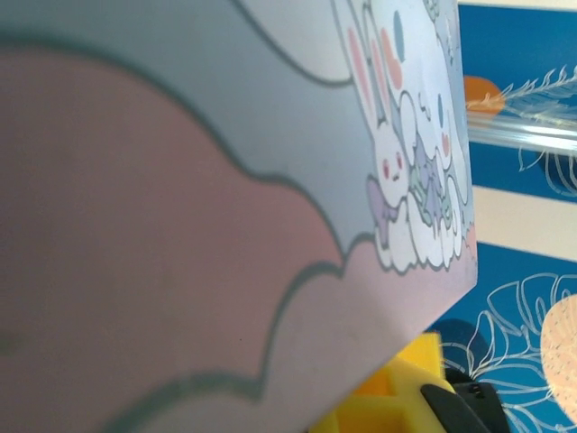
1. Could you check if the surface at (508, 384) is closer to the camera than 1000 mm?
yes
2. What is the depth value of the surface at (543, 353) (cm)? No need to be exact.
about 60 cm
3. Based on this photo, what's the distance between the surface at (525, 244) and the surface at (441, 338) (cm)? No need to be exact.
about 24 cm
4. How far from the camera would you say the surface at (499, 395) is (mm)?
about 592 mm
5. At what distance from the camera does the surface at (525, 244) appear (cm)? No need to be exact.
about 66 cm
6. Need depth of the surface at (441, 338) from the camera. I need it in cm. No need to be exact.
about 63 cm
